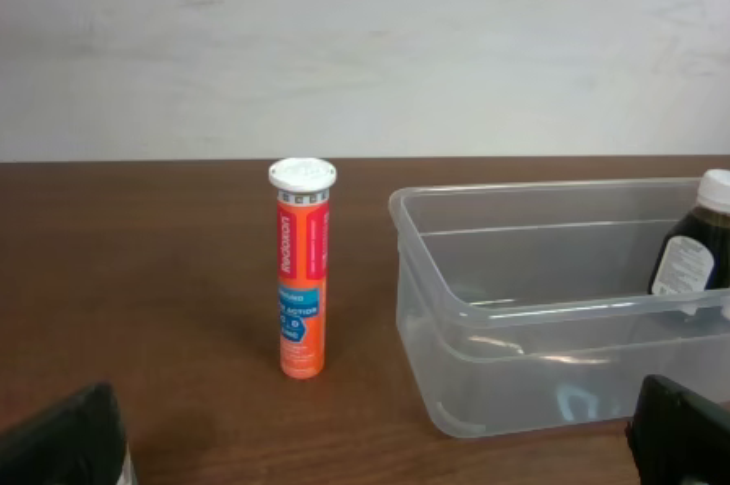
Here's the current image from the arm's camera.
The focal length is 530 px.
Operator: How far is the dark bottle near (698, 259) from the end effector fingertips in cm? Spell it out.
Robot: thirty-five centimetres
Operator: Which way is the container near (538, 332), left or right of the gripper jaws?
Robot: right
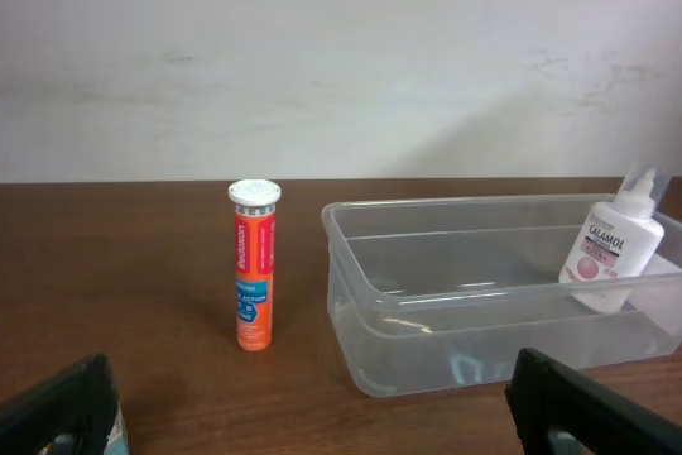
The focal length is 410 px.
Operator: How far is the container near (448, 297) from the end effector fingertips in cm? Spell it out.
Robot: eighteen centimetres
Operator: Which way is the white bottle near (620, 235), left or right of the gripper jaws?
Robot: right
